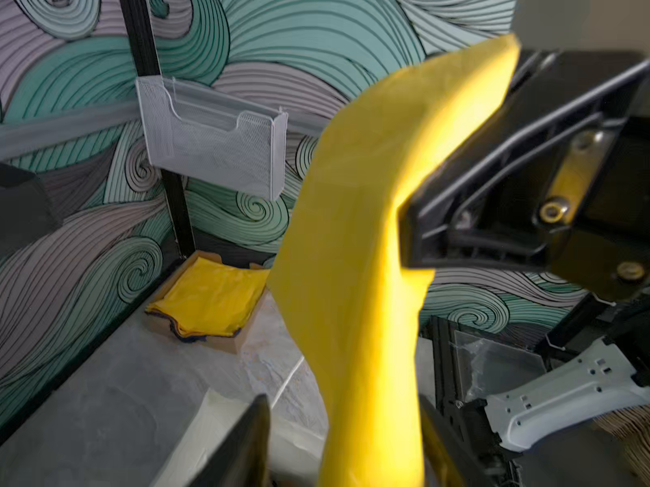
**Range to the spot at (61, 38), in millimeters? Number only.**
441

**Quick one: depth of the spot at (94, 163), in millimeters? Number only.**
538

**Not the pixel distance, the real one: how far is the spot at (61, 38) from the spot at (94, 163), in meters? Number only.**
0.182

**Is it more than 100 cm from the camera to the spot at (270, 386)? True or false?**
False

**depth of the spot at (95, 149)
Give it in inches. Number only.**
21.0

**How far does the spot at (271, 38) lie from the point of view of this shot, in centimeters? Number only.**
49.9

